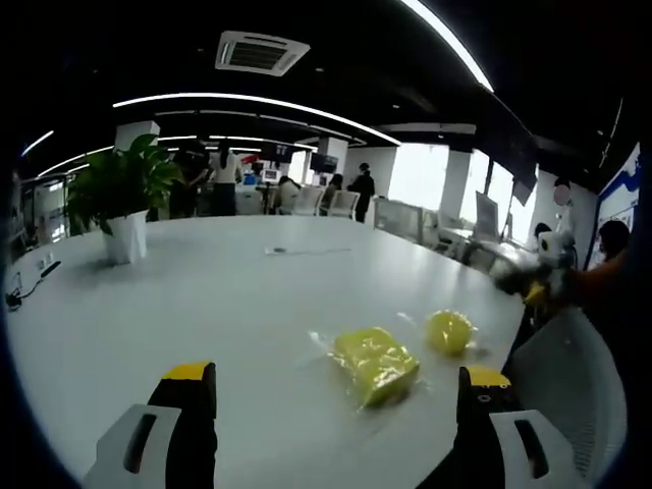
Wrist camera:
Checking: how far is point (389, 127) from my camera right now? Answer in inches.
~165.8 in.
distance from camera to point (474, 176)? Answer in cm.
~371.6 cm.
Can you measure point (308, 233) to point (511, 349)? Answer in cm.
~76.0 cm.
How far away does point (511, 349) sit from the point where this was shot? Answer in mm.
~293 mm.
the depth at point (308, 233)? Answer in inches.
~32.7 in.
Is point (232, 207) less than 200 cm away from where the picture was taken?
Nope.
